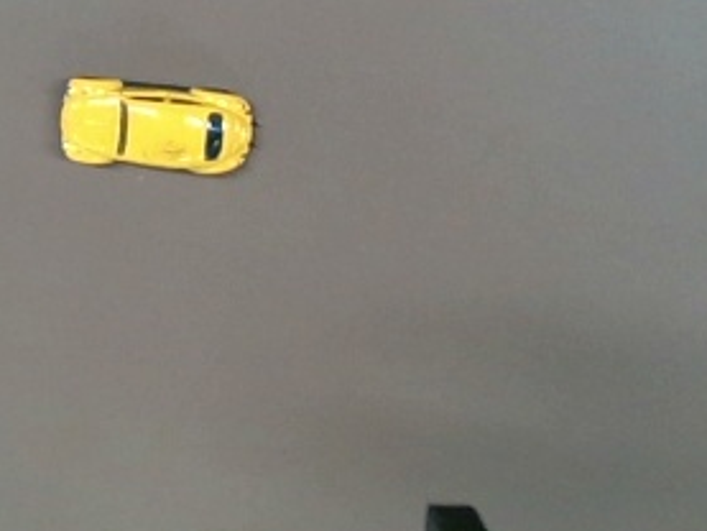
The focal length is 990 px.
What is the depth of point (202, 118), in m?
0.540
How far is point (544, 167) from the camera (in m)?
0.560
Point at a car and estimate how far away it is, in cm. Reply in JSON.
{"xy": [159, 126], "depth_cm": 53.9}
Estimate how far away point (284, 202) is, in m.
0.572
